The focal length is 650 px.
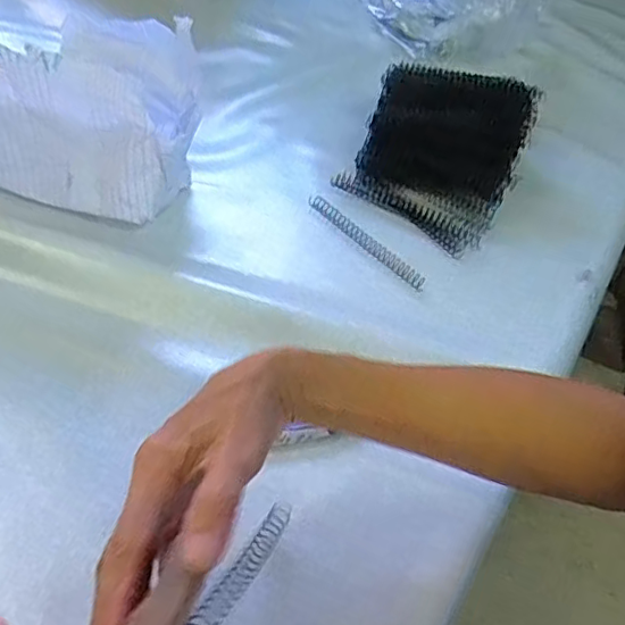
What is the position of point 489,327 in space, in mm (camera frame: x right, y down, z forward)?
(149, 13, 547)

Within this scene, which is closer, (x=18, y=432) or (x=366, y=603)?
(x=366, y=603)

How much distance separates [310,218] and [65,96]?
9.55 inches

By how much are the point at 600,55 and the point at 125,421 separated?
0.92 m

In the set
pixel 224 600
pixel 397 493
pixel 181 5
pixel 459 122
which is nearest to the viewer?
pixel 224 600

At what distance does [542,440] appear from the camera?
13.86 inches

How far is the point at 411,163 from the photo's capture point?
2.226ft

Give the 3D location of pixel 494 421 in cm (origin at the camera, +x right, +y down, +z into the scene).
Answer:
(9.9, 5.9, 35.3)

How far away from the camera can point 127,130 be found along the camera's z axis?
0.52m

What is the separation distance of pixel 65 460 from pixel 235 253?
0.23 meters

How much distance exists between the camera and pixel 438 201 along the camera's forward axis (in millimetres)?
660

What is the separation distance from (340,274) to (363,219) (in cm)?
8.6

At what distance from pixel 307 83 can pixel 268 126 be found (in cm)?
12.0

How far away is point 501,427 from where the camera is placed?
353mm

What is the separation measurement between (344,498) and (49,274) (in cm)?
30.3

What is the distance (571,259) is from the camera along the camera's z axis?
62.3 centimetres

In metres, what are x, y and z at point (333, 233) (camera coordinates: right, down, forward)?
(0.020, -0.076, 0.622)

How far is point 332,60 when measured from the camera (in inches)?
35.67

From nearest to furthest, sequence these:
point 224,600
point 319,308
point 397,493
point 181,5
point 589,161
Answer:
point 224,600 → point 397,493 → point 319,308 → point 589,161 → point 181,5

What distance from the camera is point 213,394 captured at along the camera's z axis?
0.33 m

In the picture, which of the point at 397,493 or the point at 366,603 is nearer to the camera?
the point at 366,603

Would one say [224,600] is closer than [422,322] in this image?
Yes

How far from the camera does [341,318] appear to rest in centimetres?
53.0
